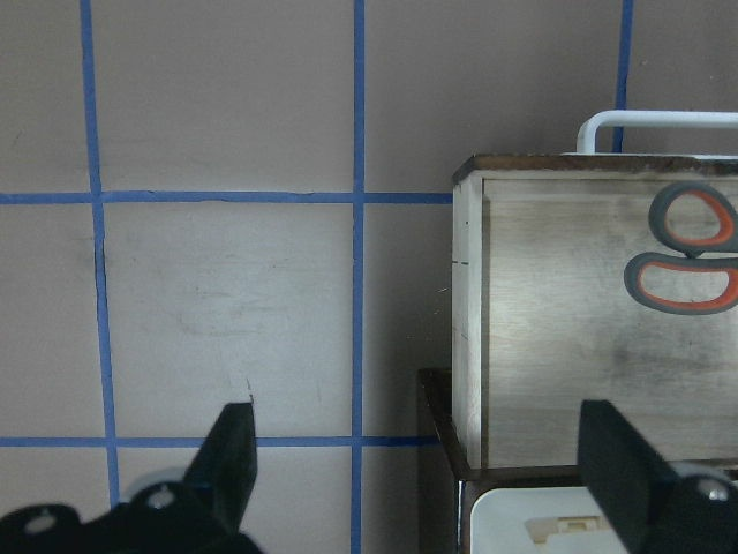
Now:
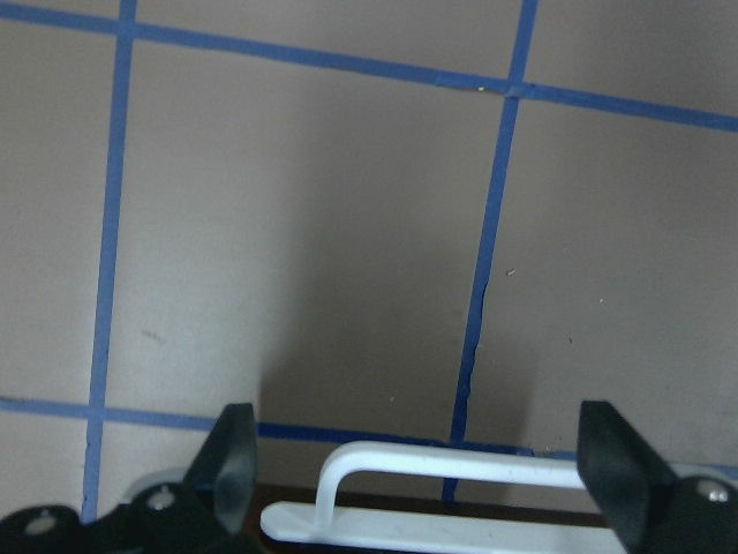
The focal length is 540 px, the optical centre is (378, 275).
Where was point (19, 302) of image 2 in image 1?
[299, 123]
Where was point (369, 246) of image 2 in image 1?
[541, 54]
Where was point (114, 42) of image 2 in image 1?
out of view
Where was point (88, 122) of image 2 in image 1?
out of view
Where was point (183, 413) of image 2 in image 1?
[419, 193]
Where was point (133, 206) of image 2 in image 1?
[373, 43]
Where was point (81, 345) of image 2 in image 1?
[344, 150]
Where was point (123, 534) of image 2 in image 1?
on the gripper
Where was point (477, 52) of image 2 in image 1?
out of view
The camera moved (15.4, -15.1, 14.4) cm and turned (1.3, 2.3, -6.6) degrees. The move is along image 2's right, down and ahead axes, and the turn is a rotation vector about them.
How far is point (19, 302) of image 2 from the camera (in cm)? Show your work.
Match in image 1: (299, 123)
Lens distortion: small
Without the rotation = (299, 123) rotated by (-1.3, -2.3, 6.6) degrees = (295, 126)
Parallax in x = 295 - 19 = 276 px
Pixels from centre = 295 - 378 = -83 px
Depth = (focal length * move right - pixels from centre * move ahead) / parallax = (540 * 15.4 - (-83) * 14.4) / 276 = (8316 - (-1195.2)) / 276 = 9511.2 / 276 = 34.5 cm
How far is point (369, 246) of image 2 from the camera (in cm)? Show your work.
Match in image 1: (541, 54)
Lens distortion: small
Without the rotation = (541, 54) rotated by (-1.3, -2.3, 6.6) degrees = (539, 89)
Parallax in x = 539 - 369 = 170 px
Pixels from centre = 539 - 378 = 161 px
Depth = (focal length * move right - pixels from centre * move ahead) / parallax = (540 * 15.4 - 161 * 14.4) / 170 = (8316 - 2318.4) / 170 = 5997.6 / 170 = 35.3 cm
